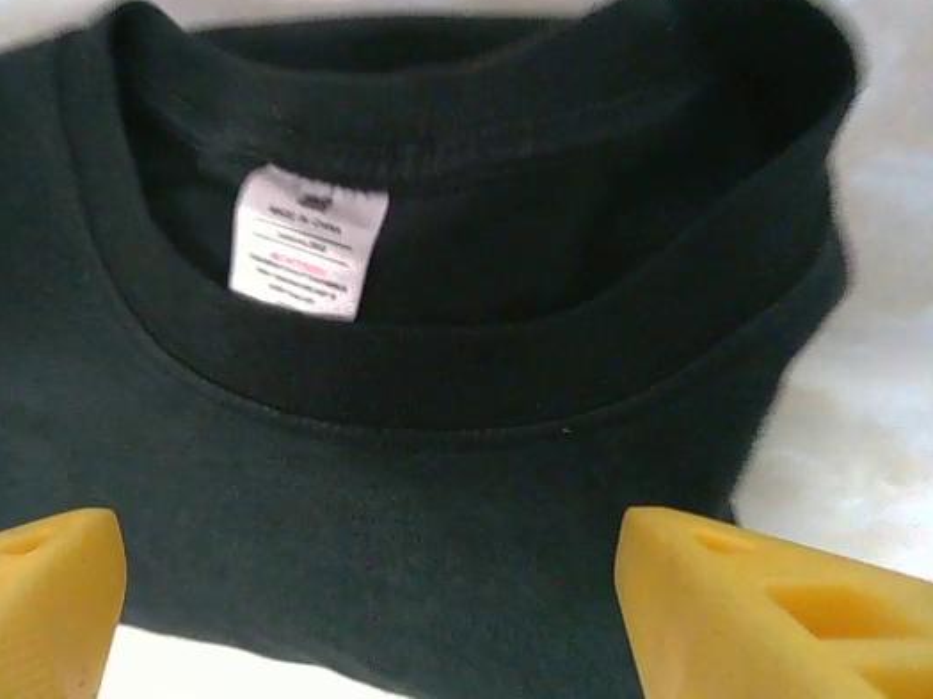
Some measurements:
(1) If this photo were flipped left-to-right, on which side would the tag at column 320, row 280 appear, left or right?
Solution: right
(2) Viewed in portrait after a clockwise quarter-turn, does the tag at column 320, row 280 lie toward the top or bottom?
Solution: top
